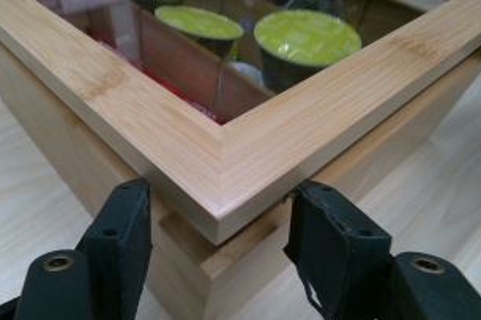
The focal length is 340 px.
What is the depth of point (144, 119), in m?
0.096
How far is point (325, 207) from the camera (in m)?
0.081
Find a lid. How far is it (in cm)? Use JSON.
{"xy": [306, 37], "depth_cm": 17.1}
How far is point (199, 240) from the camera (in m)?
0.092
